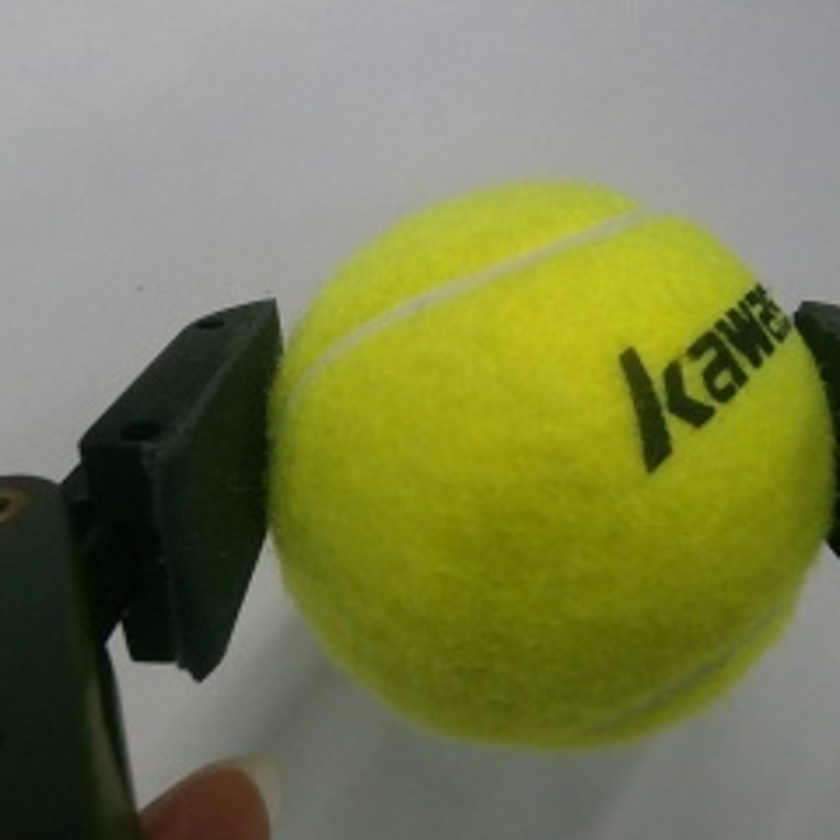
From the image, the width of the tennis ball @ (551, 421) is estimated at 7 centimeters.
